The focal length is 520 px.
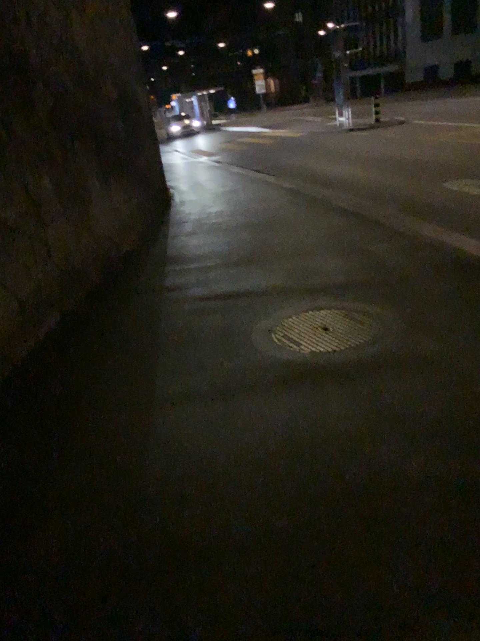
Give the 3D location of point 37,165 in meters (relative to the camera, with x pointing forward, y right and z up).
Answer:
(4.17, -1.60, 1.18)

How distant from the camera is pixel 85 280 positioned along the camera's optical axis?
15.6 ft

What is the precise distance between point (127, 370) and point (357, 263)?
96.4 inches

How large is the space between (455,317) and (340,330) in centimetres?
77

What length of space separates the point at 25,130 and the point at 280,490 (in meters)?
3.36

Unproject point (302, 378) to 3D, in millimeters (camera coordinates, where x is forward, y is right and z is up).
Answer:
(2930, 356, -361)

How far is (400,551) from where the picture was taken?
1.75 metres

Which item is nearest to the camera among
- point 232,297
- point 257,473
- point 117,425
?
point 257,473

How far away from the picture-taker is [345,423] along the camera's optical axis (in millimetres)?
2465

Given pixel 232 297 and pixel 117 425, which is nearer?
pixel 117 425

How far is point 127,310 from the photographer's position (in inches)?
167

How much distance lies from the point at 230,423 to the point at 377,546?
3.21 ft

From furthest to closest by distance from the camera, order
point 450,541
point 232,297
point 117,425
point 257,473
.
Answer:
point 232,297 > point 117,425 > point 257,473 > point 450,541

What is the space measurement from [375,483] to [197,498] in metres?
0.70

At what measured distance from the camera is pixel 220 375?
3057 millimetres

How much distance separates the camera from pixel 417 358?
9.82 feet

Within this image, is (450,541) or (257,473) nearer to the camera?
(450,541)

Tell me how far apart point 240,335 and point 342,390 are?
1.00 metres

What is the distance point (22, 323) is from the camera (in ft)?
12.0

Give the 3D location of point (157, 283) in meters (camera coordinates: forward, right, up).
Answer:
(4.84, -0.75, 0.28)

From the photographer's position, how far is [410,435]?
2.31 m

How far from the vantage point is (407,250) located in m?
4.95
